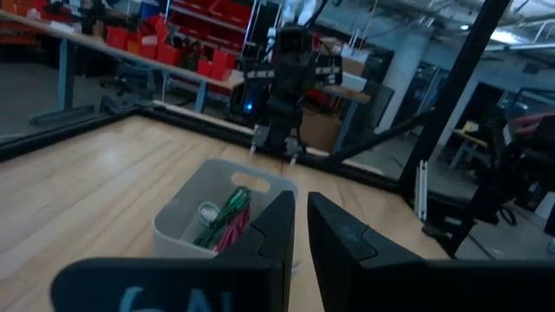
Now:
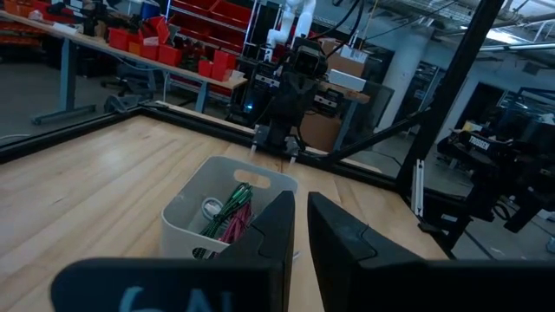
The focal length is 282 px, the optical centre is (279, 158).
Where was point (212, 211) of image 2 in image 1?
[208, 216]
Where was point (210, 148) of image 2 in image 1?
[207, 149]
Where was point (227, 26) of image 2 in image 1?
[226, 25]
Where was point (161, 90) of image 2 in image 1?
[160, 90]
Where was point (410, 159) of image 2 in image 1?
[413, 161]
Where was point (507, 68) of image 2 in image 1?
[508, 68]
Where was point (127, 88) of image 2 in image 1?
[126, 88]
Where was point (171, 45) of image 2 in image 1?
[170, 44]
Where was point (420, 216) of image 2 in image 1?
[423, 219]
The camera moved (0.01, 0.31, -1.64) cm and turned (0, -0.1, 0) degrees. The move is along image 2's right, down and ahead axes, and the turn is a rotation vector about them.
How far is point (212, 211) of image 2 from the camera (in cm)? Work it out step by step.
Same point in image 1: (208, 216)
Lens distortion: small
With the camera's turn undone = (208, 216) rotated by (0, 0.1, 0) degrees = (209, 216)
Parallax in y = 216 - 211 = 5 px, too small to triangulate
Depth by eye ≈ 36.5 cm
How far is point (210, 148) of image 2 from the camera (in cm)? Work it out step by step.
Same point in image 1: (207, 149)
Lens distortion: small
With the camera's turn undone = (207, 149) rotated by (0, 0.1, 0) degrees = (208, 149)
Parallax in x = 208 - 210 = -2 px, too small to triangulate
Depth by eye ≈ 66.0 cm
